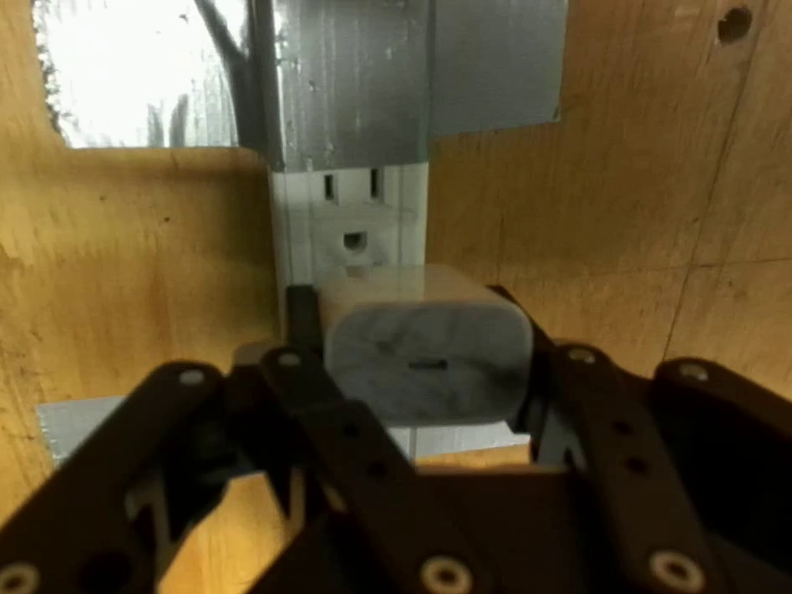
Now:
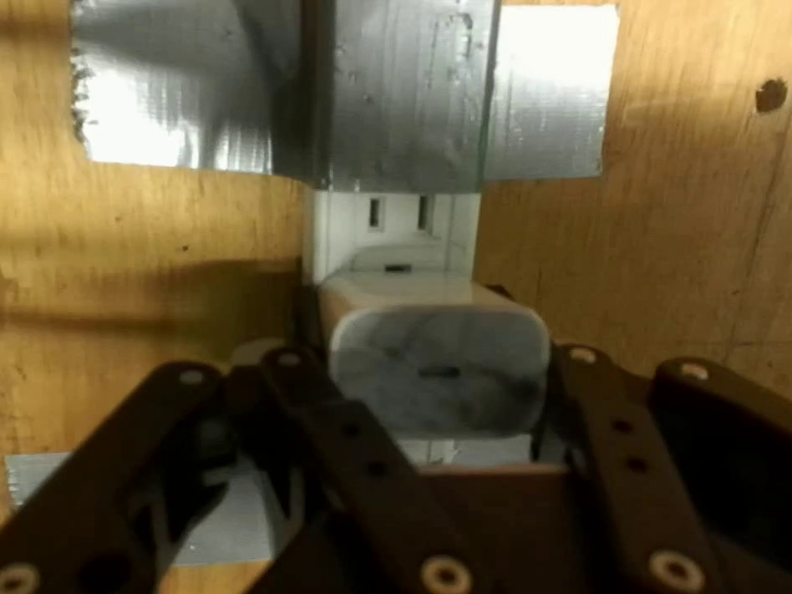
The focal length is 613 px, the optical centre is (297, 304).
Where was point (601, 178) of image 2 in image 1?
[560, 122]
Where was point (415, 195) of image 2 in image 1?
[365, 168]
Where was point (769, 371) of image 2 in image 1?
[729, 289]
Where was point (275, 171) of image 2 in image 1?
[241, 144]
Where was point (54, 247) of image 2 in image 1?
[49, 228]
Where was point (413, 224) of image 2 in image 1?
[366, 194]
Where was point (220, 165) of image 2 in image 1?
[189, 142]
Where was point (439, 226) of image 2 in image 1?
[391, 194]
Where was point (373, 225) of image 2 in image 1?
[329, 198]
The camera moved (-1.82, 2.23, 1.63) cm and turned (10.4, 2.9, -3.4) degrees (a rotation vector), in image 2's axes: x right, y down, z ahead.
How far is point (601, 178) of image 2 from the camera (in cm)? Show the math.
Match in image 1: (560, 122)
Lens distortion: small
With the camera's turn undone = (560, 122) rotated by (-10.4, -2.9, 3.4) degrees = (522, 254)
Shift in x = 522 - 601 = -79 px
Pixels from centre = 522 - 297 = 225 px
Depth = (focal length × move right - pixels from centre × move ahead) / shift = (613 × (-1.82) - 225 × 1.63) / (-79) = (-1115.66 - 366.75) / (-79) = -1482.41 / (-79) = 18.8 cm
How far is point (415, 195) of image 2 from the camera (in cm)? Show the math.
Match in image 1: (365, 168)
Lens distortion: small
With the camera's turn undone = (365, 168) rotated by (-10.4, -2.9, 3.4) degrees = (337, 285)
Shift in y = 285 - 195 = 90 px
Pixels from centre = 285 - 304 = -19 px
Depth = (focal length × move down - pixels from centre × move ahead) / shift = (613 × 2.23 - (-19) × 1.63) / 90 = (1366.99 - (-30.97)) / 90 = 1397.96 / 90 = 15.5 cm
